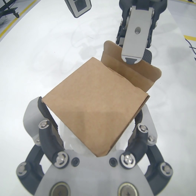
Does the small brown carton @ column 97, row 104 measure wider than 6 centimetres across? Answer yes or no.
Yes.
